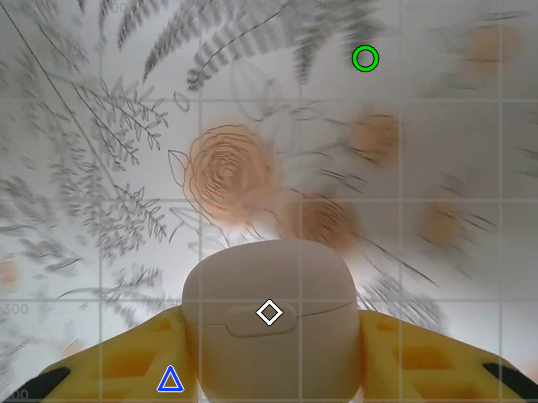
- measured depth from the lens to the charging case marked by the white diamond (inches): 2.9
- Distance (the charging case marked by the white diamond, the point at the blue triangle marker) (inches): 0.9
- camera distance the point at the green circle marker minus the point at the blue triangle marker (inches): 2.0
